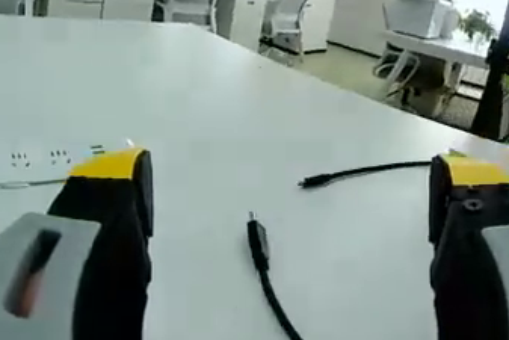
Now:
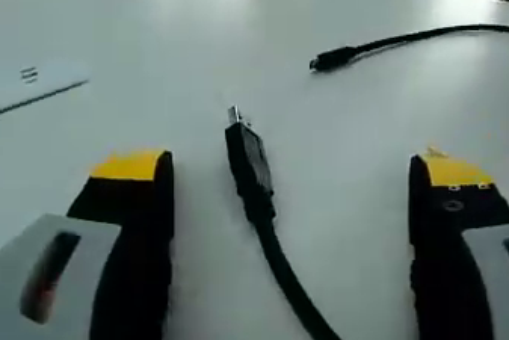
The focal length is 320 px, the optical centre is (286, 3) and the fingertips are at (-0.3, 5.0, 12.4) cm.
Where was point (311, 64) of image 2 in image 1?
[299, 183]
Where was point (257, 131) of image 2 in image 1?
[263, 225]
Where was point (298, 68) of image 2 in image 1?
[288, 181]
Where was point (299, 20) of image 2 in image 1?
[296, 133]
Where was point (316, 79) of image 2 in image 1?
[303, 191]
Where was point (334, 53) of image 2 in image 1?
[319, 176]
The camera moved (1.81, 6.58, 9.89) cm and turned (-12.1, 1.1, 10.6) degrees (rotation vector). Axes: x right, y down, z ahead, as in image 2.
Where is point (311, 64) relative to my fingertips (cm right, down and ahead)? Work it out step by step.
Same point in image 1: (299, 183)
Lens distortion: too large to triangulate
Depth by eye ≈ 20.5 cm
Right of the camera = (x - centre x) × depth / focal length = (311 - 286) × 20.5 / 320 = 1.6 cm
Down from the camera = (y - centre y) × depth / focal length = (64 - 3) × 20.5 / 320 = 3.9 cm
Offset = (right, down, depth) - fingertips = (1.6, 3.9, 20.5) - (-0.3, 5.0, 12.4) = (1.9, -1.1, 8.1) cm
Between the fingers? no
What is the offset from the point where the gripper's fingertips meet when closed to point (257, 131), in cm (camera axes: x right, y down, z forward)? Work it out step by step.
Same point in image 1: (263, 225)
Lens distortion: too large to triangulate
Depth by eye ≈ 14.5 cm
Right of the camera ≈ -1.4 cm
Down from the camera ≈ 6.2 cm
Offset = (right, down, depth) - fingertips = (-1.4, 6.2, 14.5) - (-0.3, 5.0, 12.4) = (-1.1, 1.2, 2.1) cm
Between the fingers? no
